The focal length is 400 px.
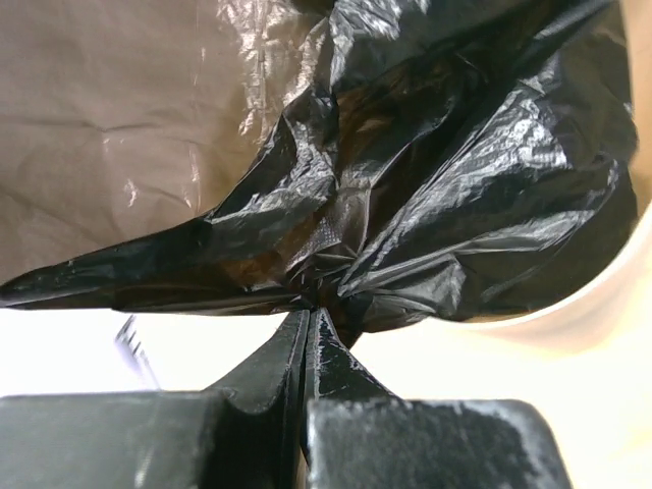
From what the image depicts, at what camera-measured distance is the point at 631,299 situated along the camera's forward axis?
305mm

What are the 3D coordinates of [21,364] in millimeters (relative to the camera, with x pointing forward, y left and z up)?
(562, 444, -167)

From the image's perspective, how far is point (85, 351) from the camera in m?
0.662

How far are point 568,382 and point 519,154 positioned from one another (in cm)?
24.3

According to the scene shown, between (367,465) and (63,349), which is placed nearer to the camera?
(367,465)

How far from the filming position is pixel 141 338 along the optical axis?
67.6 cm

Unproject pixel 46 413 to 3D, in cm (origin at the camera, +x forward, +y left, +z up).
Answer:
(3.3, 2.4, -1.4)

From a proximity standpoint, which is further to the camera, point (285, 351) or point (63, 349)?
point (63, 349)

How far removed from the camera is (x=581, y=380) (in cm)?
30.8

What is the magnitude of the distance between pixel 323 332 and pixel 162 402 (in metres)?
0.081

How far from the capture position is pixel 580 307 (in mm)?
323

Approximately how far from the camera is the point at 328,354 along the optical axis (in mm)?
96

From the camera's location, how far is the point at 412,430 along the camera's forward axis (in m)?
0.032

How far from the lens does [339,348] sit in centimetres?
10.0

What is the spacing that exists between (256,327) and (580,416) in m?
0.368

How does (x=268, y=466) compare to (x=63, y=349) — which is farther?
(x=63, y=349)

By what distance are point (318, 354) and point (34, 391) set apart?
61.9cm

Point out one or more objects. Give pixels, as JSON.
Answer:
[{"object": "film", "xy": [428, 173]}]
